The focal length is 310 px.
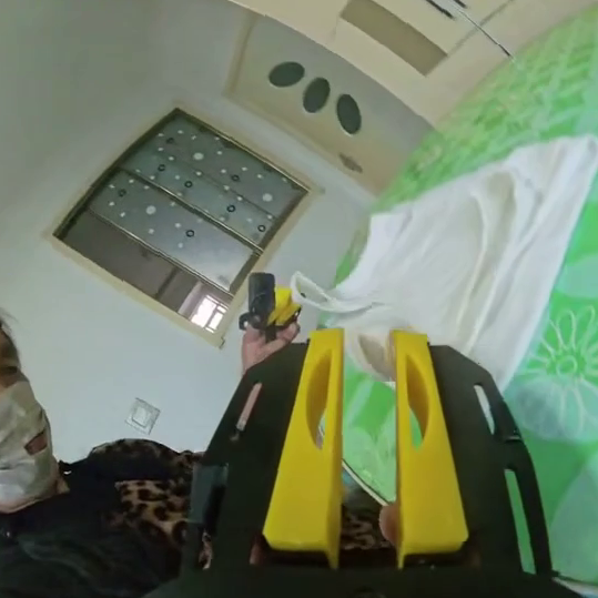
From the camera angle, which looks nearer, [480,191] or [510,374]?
[510,374]

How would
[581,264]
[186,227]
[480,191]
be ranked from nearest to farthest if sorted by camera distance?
[581,264] < [480,191] < [186,227]

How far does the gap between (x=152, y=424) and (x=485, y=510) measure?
6.963ft

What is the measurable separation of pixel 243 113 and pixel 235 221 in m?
0.959

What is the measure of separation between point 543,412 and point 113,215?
263.2cm

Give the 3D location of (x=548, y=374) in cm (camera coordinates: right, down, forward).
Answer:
(11.8, 3.1, 11.4)

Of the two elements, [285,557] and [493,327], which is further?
[493,327]

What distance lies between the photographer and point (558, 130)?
0.223 metres

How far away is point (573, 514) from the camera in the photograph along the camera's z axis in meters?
0.064

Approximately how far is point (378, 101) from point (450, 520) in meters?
2.271

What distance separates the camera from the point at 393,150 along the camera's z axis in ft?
6.808

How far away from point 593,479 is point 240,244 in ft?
7.787

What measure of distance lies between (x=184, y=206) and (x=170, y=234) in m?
0.233

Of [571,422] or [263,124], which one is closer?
[571,422]

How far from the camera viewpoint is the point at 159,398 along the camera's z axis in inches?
73.03

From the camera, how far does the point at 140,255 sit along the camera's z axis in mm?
2136

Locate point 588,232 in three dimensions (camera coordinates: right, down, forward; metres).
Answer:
(0.166, -0.053, 0.134)

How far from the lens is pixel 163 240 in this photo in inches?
87.07

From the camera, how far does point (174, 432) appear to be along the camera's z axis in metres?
1.814

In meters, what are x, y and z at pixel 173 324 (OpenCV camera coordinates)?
(-0.822, 0.133, 2.005)

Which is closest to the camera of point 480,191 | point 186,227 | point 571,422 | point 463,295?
point 571,422

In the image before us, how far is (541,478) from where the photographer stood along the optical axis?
0.280 ft

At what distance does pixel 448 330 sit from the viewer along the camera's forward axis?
0.201m
